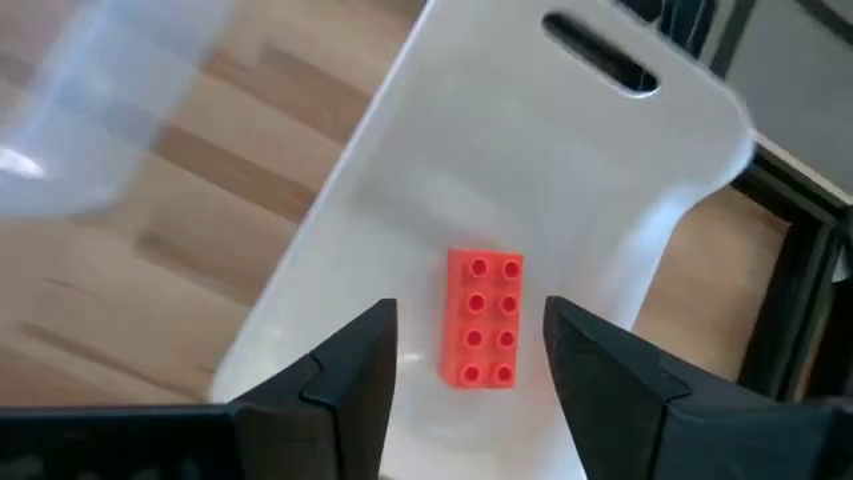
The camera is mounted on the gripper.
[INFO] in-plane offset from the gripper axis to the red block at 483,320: 12 millimeters right, then 48 millimeters down
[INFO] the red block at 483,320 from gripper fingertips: 92 millimeters
